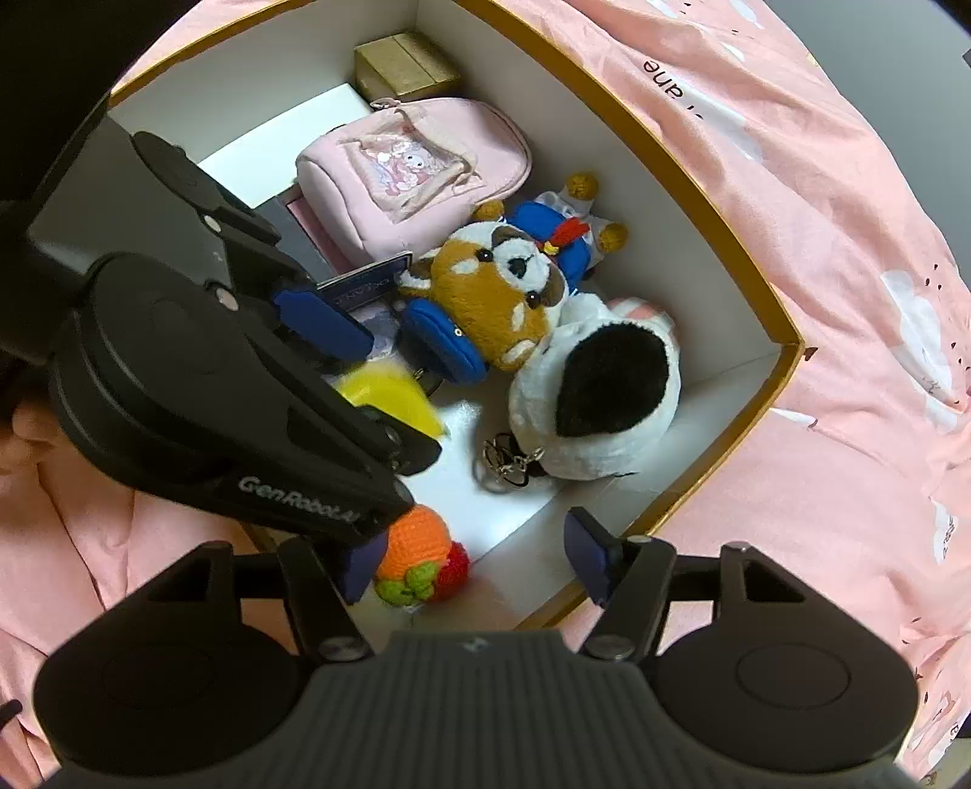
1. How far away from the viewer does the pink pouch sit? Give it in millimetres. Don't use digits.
Two hundred one millimetres
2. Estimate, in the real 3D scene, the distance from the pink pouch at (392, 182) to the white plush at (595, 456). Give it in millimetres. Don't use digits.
One hundred fifty-nine millimetres
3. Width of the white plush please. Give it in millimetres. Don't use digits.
Sixty-six millimetres
